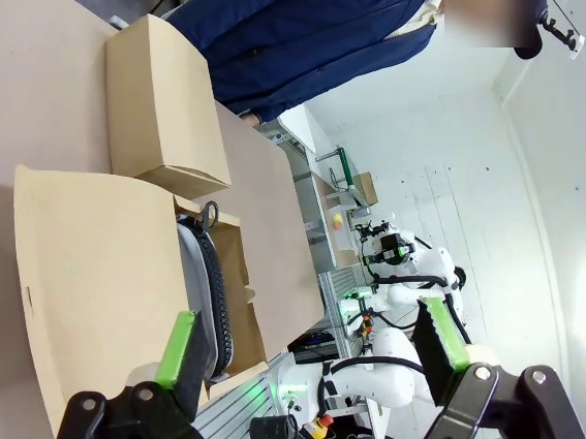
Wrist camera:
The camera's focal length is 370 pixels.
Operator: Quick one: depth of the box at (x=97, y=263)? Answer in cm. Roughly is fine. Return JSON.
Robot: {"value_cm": 30}
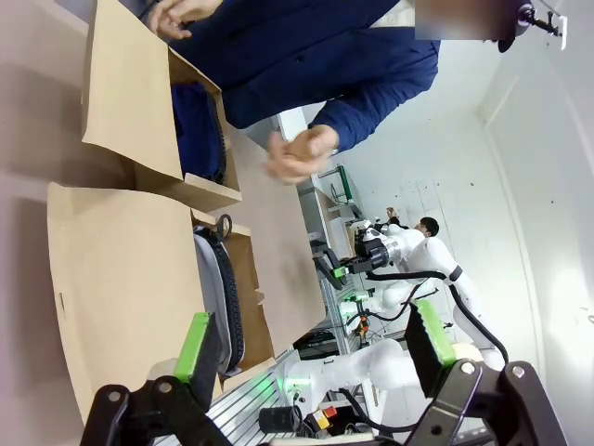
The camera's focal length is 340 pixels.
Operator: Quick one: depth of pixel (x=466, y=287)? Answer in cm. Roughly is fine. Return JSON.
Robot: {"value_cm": 90}
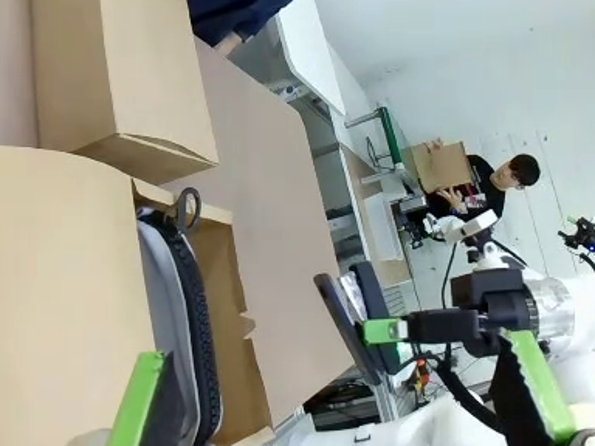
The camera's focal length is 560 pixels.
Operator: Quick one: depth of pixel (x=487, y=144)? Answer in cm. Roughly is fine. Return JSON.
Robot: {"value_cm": 362}
